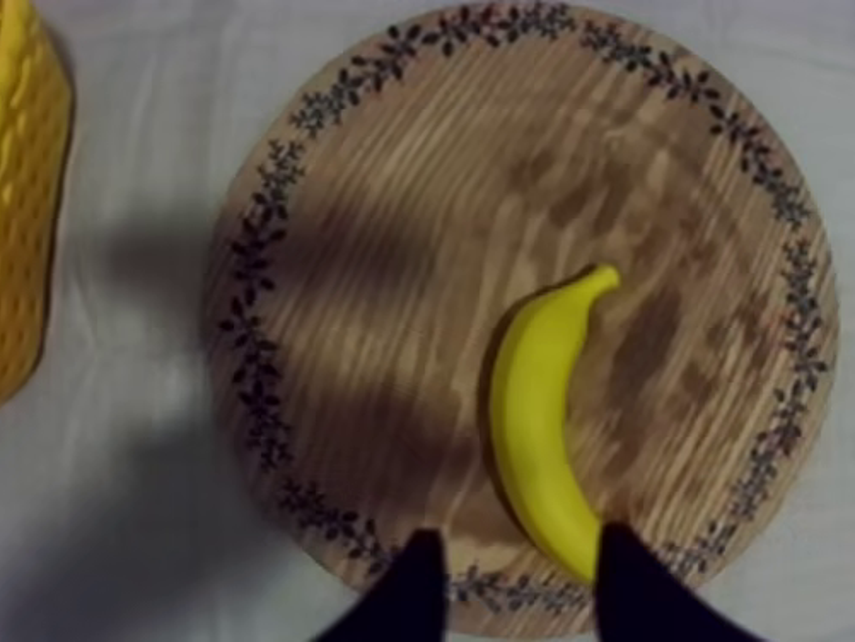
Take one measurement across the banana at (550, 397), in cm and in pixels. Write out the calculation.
Real span ≈ 11.9 cm
Edges: (540, 549), (558, 290)
Apparent span = √((558 − 540)² + (549 − 290)²) = 260 px
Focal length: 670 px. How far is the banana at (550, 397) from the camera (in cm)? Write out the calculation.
Distance from the camera = focal length × real span ÷ apparent span = 670 × 11.9 ÷ 260 = 30.7 cm
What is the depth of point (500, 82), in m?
0.314
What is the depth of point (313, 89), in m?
0.299
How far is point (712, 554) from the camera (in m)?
0.319
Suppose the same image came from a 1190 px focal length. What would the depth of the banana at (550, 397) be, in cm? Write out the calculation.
Distance from the camera = focal length × real span ÷ apparent span = 1190 × 11.9 ÷ 260 = 54.5 cm
